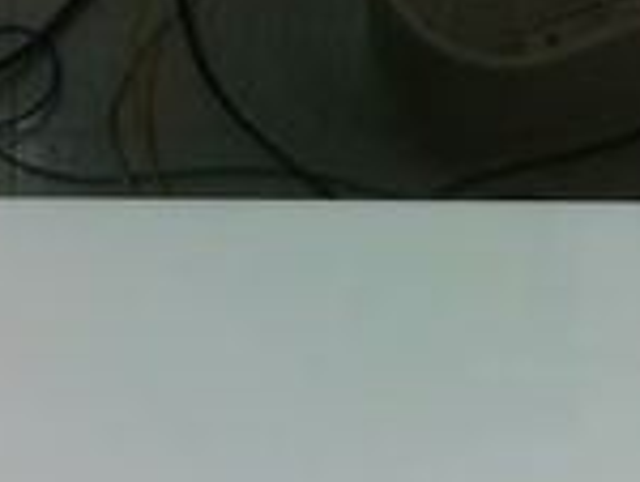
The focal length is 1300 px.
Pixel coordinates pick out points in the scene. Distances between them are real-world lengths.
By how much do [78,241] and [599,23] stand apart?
60.7cm

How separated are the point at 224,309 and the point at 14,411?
3.13 inches

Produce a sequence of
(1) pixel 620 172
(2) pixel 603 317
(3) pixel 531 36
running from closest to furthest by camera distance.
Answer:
(2) pixel 603 317, (3) pixel 531 36, (1) pixel 620 172

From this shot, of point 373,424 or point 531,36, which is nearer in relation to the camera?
point 373,424

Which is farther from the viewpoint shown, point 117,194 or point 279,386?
point 117,194

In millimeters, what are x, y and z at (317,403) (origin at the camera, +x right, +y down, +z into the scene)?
(-1, 56, 448)

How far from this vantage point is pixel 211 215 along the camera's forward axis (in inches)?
17.85

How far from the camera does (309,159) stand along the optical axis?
138.9cm

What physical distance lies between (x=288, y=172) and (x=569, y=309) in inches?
37.66

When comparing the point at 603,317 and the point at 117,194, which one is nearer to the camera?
the point at 603,317

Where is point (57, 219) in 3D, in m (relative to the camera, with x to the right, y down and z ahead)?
(-0.090, -0.007, 0.456)

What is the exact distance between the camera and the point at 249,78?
4.589ft

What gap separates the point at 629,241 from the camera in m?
0.447

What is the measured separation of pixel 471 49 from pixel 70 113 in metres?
0.582

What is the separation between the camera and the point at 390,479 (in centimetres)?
44.5

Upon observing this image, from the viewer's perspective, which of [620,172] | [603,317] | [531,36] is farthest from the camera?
[620,172]

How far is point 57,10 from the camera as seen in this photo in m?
1.417

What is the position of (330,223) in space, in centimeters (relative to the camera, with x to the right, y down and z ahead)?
(0.4, -0.6, 45.2)

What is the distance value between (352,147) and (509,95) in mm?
348

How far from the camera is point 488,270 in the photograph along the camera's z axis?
1.472 feet

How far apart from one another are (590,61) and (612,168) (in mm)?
382

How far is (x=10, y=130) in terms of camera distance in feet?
4.639

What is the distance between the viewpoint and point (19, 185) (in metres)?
1.413
